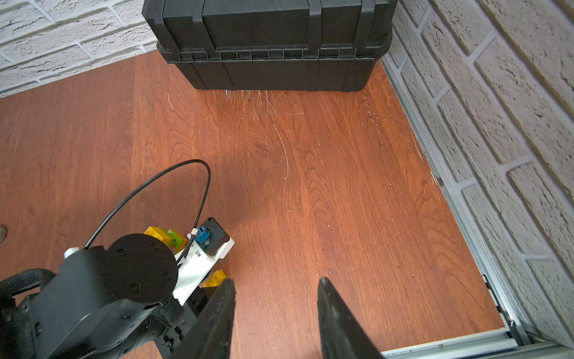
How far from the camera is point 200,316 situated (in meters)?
0.065

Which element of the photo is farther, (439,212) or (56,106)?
(56,106)

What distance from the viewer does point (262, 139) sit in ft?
1.364

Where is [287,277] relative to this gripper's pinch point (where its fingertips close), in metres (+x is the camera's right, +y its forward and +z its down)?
(0.016, 0.240, 0.107)

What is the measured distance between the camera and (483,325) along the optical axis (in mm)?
292

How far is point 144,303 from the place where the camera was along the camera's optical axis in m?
0.147

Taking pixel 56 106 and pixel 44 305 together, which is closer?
pixel 44 305

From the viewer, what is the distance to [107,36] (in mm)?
506

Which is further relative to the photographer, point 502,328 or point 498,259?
point 498,259

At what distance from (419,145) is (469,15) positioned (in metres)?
0.184

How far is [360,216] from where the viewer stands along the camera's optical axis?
35.0cm

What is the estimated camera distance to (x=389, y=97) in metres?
0.412

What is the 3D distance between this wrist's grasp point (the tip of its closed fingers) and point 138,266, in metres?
0.131

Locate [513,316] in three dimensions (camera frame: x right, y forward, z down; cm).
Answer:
(35.5, 30.2, 19.7)

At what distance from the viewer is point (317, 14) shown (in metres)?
0.278

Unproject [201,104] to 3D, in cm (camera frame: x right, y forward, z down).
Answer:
(-17.5, 46.4, -15.3)

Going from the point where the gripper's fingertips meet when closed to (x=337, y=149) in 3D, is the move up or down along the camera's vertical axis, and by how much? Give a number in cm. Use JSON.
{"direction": "up", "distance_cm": 9.9}

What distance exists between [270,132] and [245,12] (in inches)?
7.45

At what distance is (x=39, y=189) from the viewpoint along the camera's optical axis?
45.8cm

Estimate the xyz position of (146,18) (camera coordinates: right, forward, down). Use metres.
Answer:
(-0.211, 0.323, -0.236)

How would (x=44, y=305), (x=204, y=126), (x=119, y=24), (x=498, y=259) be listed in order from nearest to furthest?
(x=44, y=305) → (x=498, y=259) → (x=204, y=126) → (x=119, y=24)

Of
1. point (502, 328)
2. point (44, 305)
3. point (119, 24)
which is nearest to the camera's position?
point (44, 305)

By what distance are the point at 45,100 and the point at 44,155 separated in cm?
17.1

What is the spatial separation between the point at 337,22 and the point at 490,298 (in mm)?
443

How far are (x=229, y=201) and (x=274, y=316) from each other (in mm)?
197

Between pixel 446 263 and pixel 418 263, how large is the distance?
42 millimetres

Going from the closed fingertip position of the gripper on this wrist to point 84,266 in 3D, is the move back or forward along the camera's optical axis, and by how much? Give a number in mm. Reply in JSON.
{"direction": "forward", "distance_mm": 41}
